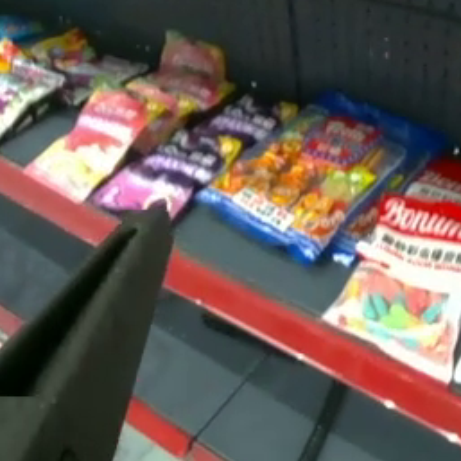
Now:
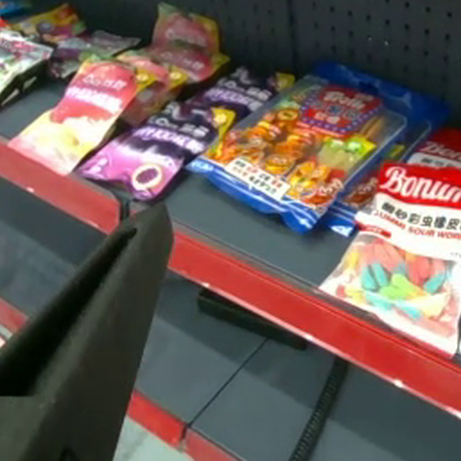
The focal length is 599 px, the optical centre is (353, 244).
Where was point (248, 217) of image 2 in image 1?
[255, 248]
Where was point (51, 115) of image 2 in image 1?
[64, 143]
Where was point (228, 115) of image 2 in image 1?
[235, 145]
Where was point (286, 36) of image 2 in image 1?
[290, 66]
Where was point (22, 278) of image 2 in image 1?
[31, 292]
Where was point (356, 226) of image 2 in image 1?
[357, 257]
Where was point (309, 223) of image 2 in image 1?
[313, 254]
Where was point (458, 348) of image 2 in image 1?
[452, 377]
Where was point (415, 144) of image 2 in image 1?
[414, 173]
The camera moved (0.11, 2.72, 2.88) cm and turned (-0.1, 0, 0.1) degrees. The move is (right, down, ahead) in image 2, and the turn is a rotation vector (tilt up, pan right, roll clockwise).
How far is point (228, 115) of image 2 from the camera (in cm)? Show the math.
Same point in image 1: (235, 145)
Lens distortion: small
Without the rotation = (235, 145) rotated by (0.1, 0, -0.1) degrees = (235, 144)
Shift in y = 144 - 115 = 29 px
Pixels from centre = 144 - 244 = -100 px
Depth = (focal length × move down - pixels from centre × move ahead) / shift = (599 × 2.72 - (-100) × 2.88) / 29 = (1629.28 - (-288)) / 29 = 1917.28 / 29 = 66.1 cm
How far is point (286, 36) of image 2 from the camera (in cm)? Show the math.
Same point in image 1: (290, 66)
Lens distortion: small
Without the rotation = (290, 66) rotated by (0.1, 0, -0.1) degrees = (290, 65)
Shift in y = 65 - 36 = 29 px
Pixels from centre = 65 - 244 = -179 px
Depth = (focal length × move down - pixels from centre × move ahead) / shift = (599 × 2.72 - (-179) × 2.88) / 29 = (1629.28 - (-515.52)) / 29 = 2144.8 / 29 = 74.0 cm
